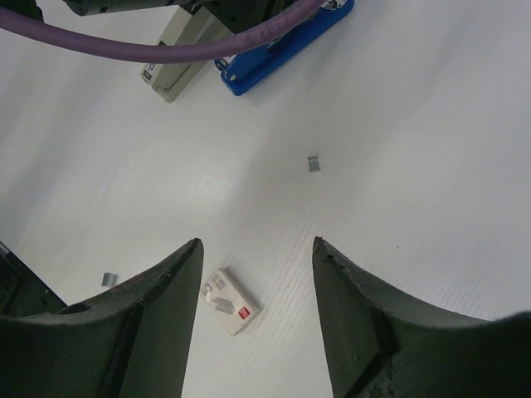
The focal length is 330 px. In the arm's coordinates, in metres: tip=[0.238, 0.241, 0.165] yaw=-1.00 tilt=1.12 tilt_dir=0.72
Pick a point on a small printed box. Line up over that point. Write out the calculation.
Small printed box: pixel (231, 306)
Where the gripper would land: (309, 260)
Error right in the image ≈ -0.067 m
Error up in the image ≈ -0.040 m
Image right, in the arm's axes = (cos(yaw), sin(yaw)) = (cos(-1.00), sin(-1.00)) = (0.540, -0.841)
Image up, in the arm's axes = (-sin(yaw), cos(yaw)) = (0.841, 0.540)
Move = error right × image right + error up × image up = -0.067 × (0.540, -0.841) + (-0.040) × (0.841, 0.540) = (-0.070, 0.035) m
Goal = tip + move = (0.238, 0.241) + (-0.070, 0.035) = (0.168, 0.276) m
Length of the move = √((-0.070)² + 0.035²) = 0.078 m
Lined up already (within 0.02 m)? 0.078 ≥ 0.02, so no
